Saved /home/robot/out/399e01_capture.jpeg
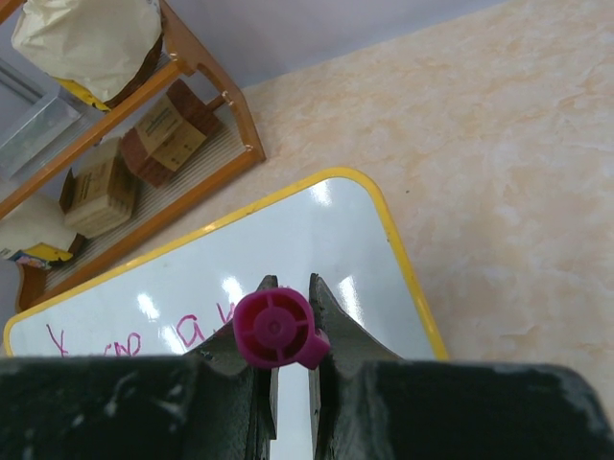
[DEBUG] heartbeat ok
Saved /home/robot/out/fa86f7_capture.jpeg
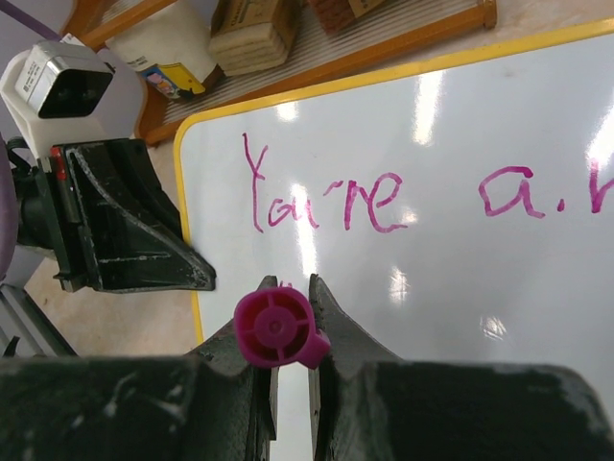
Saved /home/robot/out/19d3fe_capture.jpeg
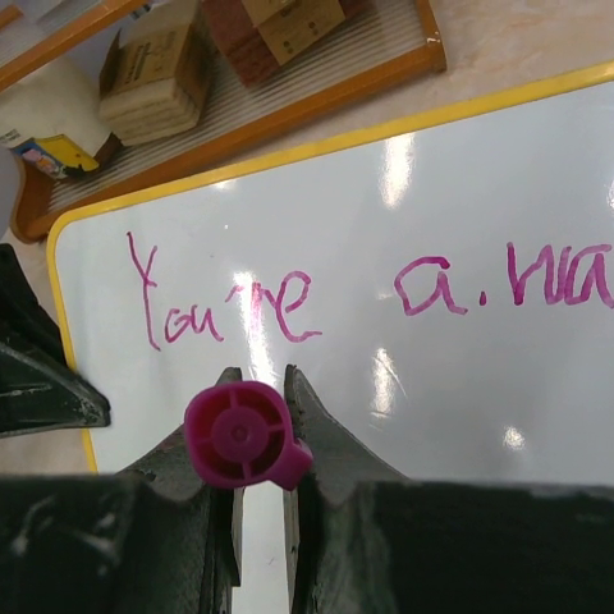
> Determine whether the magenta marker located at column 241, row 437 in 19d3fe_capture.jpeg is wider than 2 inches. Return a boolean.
False
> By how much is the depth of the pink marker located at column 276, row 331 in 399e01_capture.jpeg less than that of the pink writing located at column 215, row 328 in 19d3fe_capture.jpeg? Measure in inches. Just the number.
6
